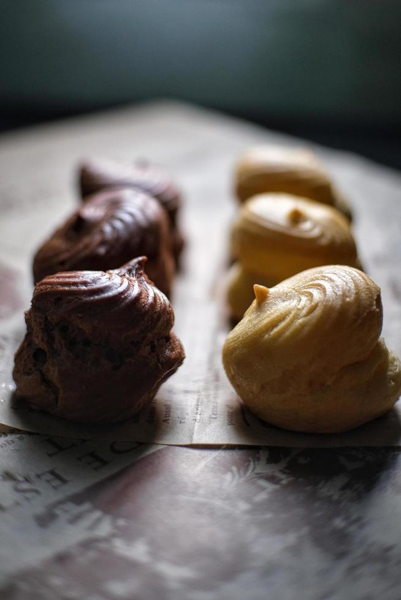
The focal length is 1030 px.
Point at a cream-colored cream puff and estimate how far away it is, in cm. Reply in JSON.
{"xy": [283, 243], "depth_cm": 38.3}
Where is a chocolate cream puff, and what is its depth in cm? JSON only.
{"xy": [96, 344], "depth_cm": 32.4}
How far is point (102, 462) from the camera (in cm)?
32.0
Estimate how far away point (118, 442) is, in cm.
32.7
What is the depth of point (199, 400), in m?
0.347
